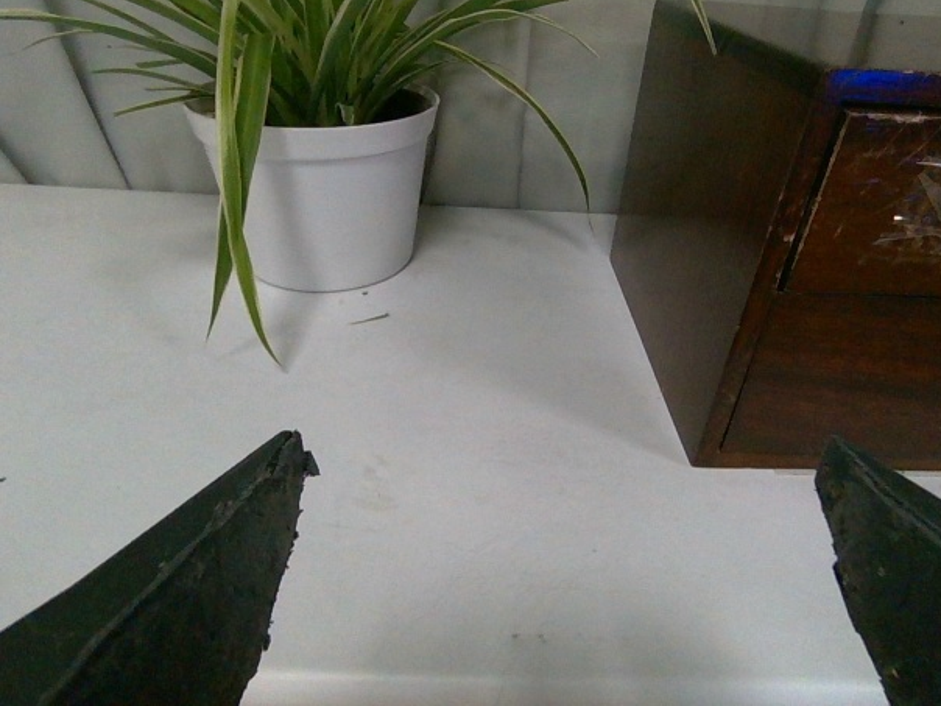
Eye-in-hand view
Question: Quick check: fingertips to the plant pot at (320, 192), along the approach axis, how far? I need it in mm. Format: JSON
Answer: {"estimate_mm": 334}

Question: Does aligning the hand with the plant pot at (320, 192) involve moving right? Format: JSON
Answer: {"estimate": false}

